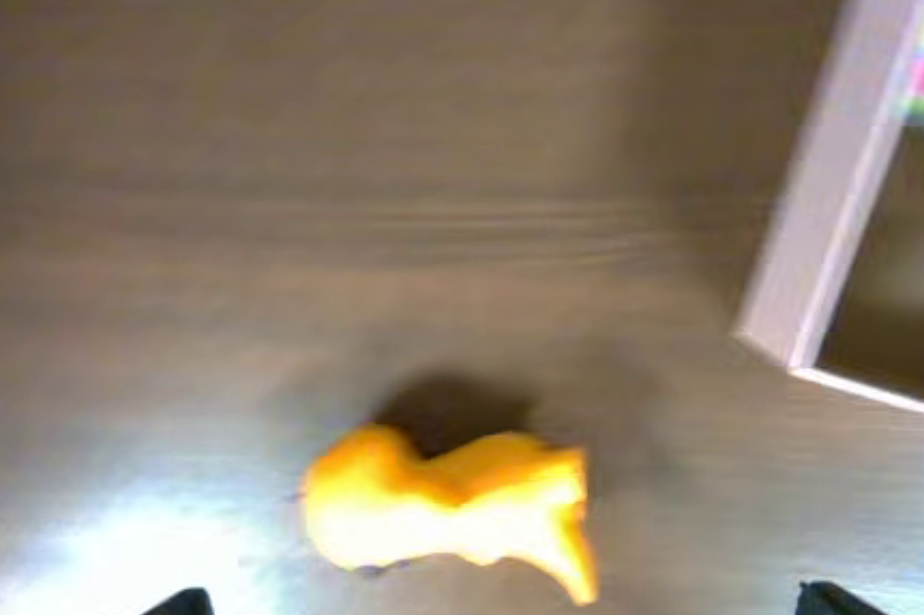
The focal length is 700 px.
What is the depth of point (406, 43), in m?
0.35
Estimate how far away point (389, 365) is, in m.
0.38
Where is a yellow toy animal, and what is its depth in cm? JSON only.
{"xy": [451, 511], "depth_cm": 32.4}
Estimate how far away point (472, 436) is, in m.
0.38
